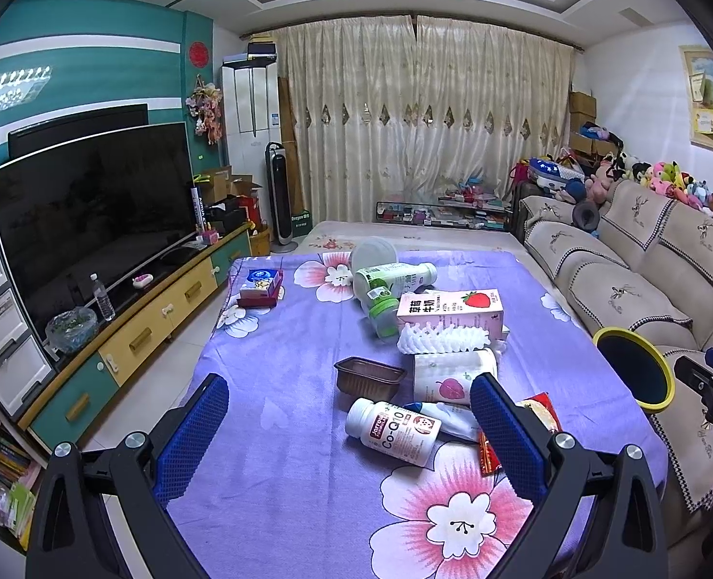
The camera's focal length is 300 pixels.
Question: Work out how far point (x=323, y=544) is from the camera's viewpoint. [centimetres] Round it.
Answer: 17

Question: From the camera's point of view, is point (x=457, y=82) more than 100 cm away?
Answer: yes

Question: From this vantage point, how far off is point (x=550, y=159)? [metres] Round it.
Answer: 2.21

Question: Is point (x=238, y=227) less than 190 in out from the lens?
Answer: yes

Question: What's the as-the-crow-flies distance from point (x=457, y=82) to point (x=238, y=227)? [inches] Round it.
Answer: 94

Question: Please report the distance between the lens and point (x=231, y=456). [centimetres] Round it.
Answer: 24

